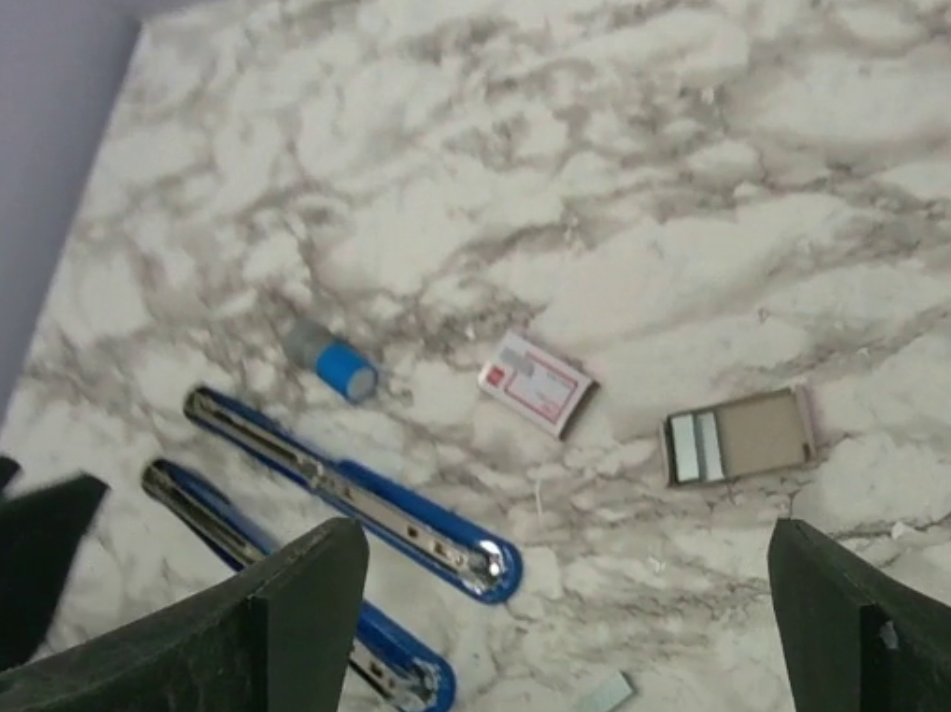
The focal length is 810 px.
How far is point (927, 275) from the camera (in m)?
0.406
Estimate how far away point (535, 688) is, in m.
0.432
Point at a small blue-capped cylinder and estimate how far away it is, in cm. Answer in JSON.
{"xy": [316, 348], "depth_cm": 52.5}
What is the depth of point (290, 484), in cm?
53.9
